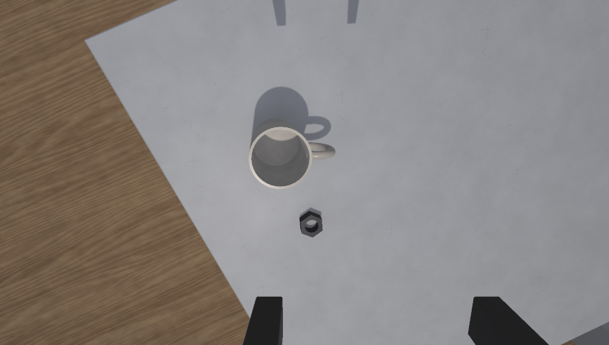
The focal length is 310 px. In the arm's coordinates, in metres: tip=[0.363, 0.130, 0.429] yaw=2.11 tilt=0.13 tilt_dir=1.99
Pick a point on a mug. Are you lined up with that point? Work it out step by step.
Mug: pixel (283, 154)
Spot straight below the gripper: (287, 143)
Offset right in the image ≈ -0.006 m
Offset up in the image ≈ -0.015 m
Image right, in the arm's axes = (cos(yaw), sin(yaw)) = (cos(2.11), sin(2.11)) = (-0.513, 0.858)
Image up, in the arm's axes = (-sin(yaw), cos(yaw)) = (-0.858, -0.513)
Move = offset right · image right + offset up · image up = -0.006 · (-0.513, 0.858) + (-0.015) · (-0.858, -0.513) = (0.016, 0.003) m
New position = tip + move = (0.363, 0.130) + (0.016, 0.003) = (0.379, 0.133) m
Distance to move = √(0.016² + 0.003²) = 0.016 m
Lined up (within 0.02 m)? 0.016 < 0.02, so yes
